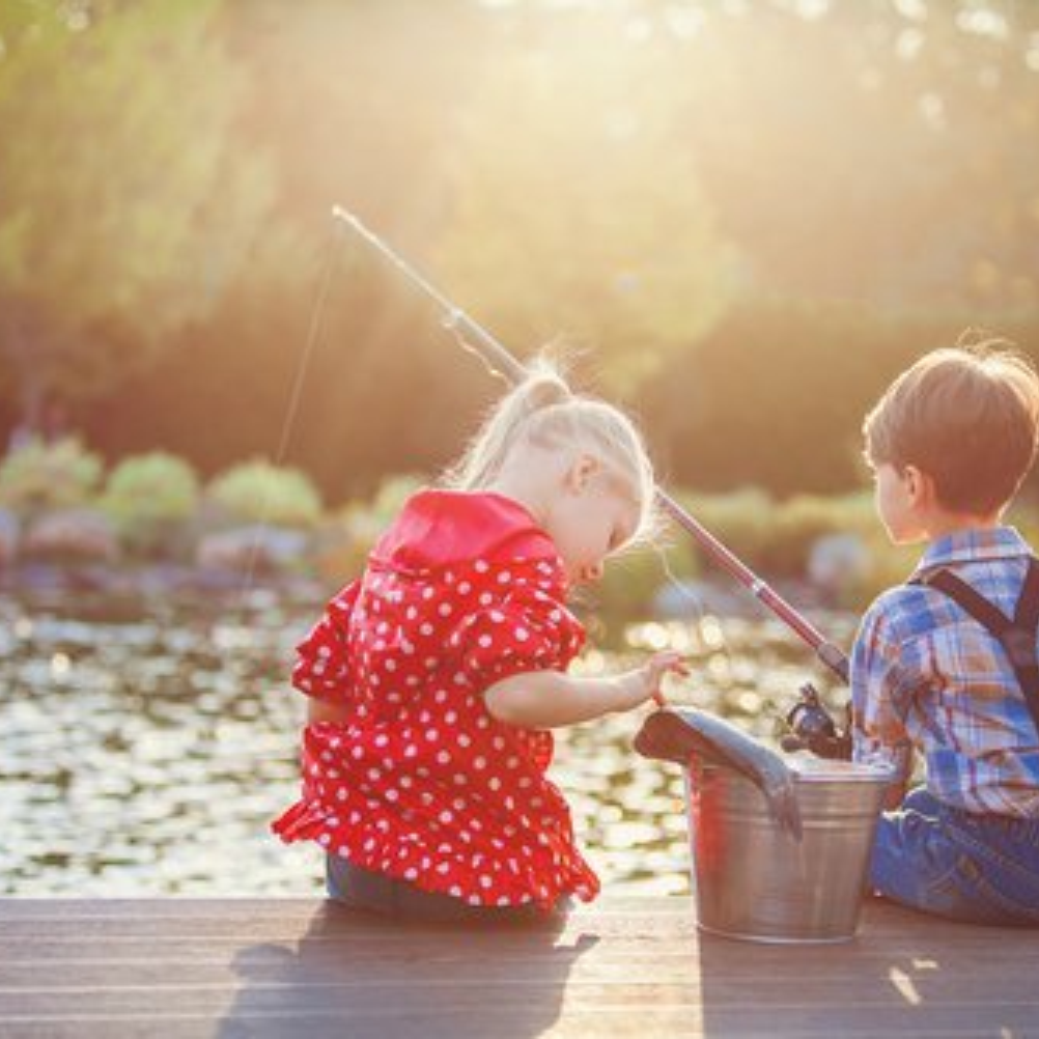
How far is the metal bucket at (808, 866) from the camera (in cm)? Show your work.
Endpoints: (685, 785), (888, 785)
Physical span: about 27.4 cm
Apparent span = 888 - 685 = 203 px
Focal length: about 2330 px
Distance = focal length * physical span / apparent span = 2330 * 27.4 / 203 = 314.5 cm
